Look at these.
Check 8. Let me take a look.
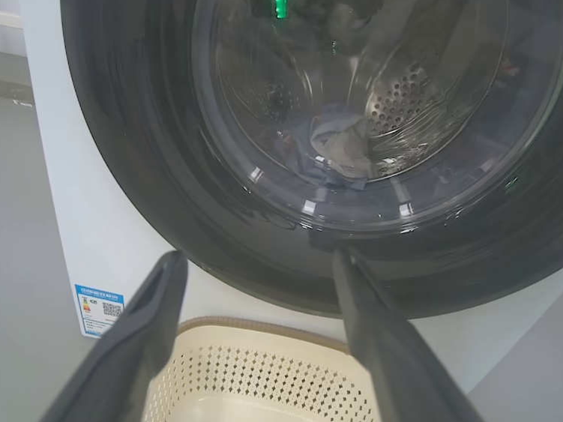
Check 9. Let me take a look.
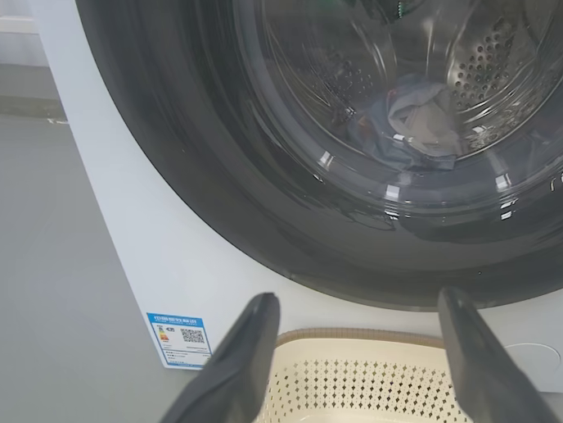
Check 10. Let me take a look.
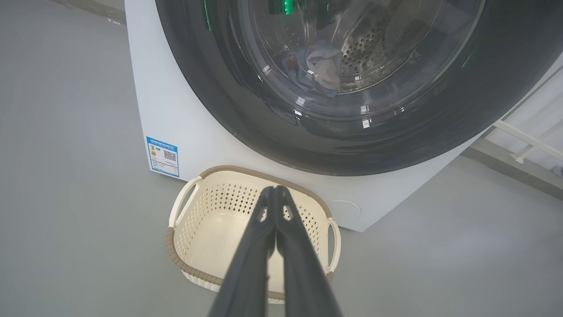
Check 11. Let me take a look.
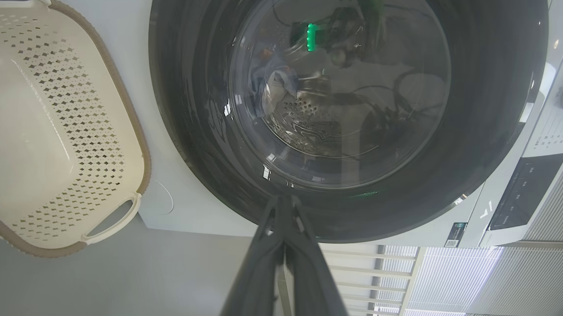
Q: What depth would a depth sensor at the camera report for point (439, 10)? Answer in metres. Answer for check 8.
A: 0.278
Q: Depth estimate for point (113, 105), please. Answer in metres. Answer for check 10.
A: 0.611
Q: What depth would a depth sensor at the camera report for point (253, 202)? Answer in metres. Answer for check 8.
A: 0.357
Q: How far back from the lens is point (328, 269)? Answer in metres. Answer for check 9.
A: 0.354
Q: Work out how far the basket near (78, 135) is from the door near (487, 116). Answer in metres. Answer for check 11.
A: 0.600
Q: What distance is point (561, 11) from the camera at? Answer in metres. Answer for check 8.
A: 0.241
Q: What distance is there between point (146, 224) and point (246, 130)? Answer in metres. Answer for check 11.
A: 0.365
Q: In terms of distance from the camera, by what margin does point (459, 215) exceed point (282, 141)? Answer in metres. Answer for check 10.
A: 0.416
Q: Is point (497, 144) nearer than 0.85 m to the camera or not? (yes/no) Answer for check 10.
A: No
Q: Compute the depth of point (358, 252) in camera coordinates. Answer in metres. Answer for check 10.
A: 0.539
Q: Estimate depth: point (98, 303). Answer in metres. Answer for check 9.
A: 0.677
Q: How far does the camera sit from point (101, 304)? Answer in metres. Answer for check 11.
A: 0.454
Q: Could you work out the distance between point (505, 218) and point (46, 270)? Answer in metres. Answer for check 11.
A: 0.732
